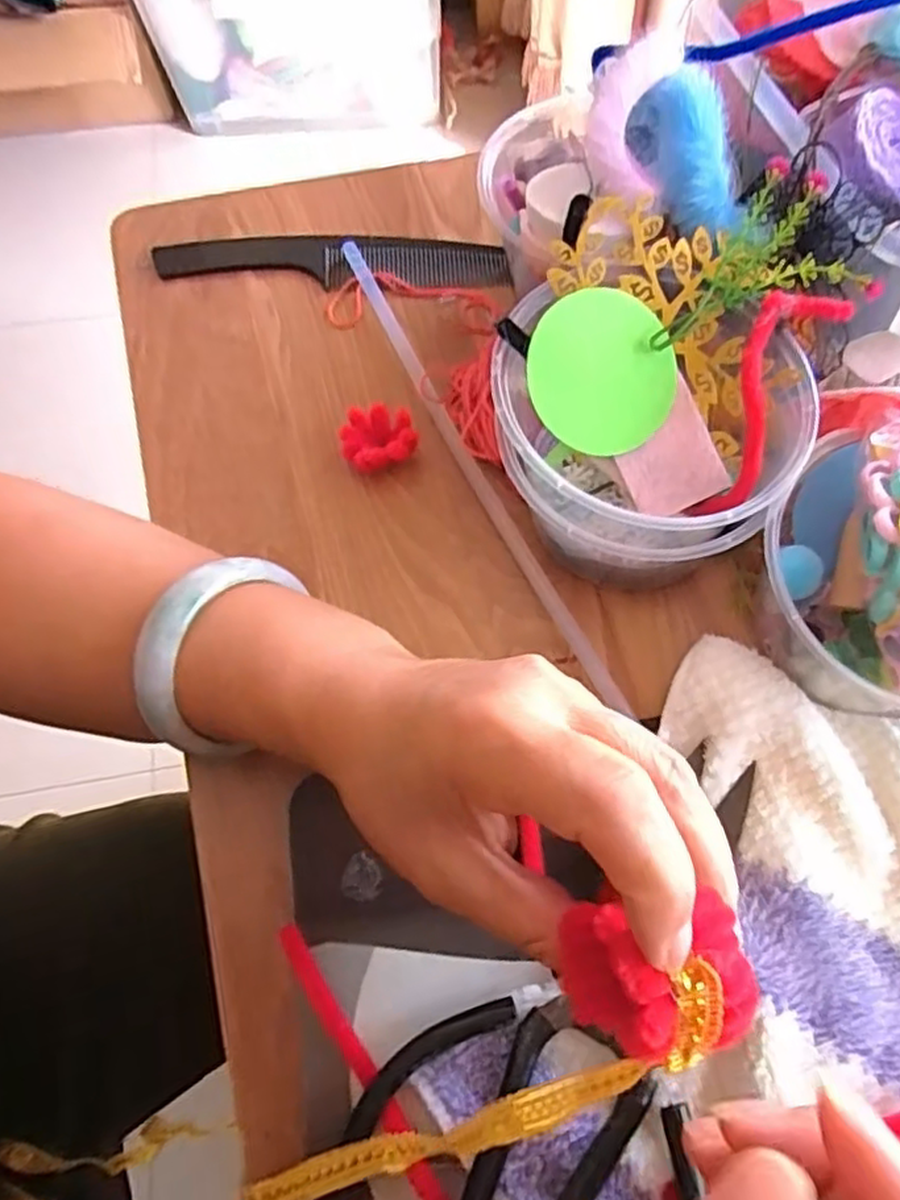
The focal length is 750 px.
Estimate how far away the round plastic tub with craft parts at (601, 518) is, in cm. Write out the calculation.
Edge pixels: (493, 420), (817, 420)
Real size ≈ 12.9 cm
Size in the image = 817 − 493 = 324 px
Distance from the camera = focal length × real size ÷ size in the image = 750 × 12.9 ÷ 324 = 29.9 cm
